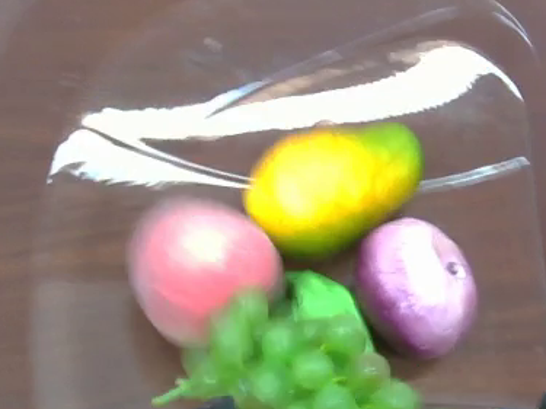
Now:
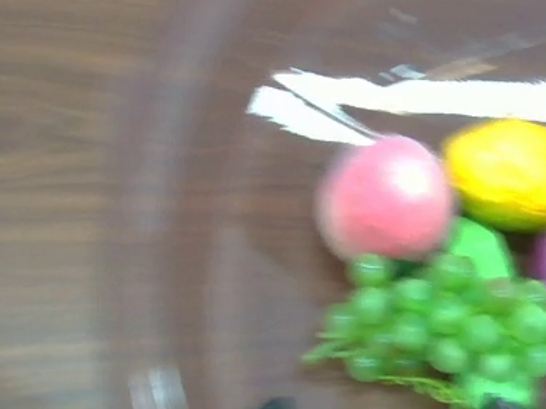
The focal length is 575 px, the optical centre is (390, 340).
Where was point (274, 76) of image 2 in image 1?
[74, 119]
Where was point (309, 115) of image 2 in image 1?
[120, 155]
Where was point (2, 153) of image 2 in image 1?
out of view
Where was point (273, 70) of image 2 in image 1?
[71, 113]
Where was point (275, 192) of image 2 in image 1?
[95, 242]
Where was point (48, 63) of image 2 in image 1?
out of view
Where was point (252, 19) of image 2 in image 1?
[38, 61]
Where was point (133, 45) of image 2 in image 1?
out of view
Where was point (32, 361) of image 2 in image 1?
out of view
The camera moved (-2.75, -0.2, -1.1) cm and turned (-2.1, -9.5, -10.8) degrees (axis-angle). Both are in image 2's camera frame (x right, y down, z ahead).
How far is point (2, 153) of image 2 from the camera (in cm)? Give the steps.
Same point in image 1: out of view, so can't triangulate
Depth ~ 34.1 cm
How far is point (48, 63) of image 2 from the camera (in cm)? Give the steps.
Same point in image 1: out of view, so can't triangulate
Depth ~ 35.7 cm
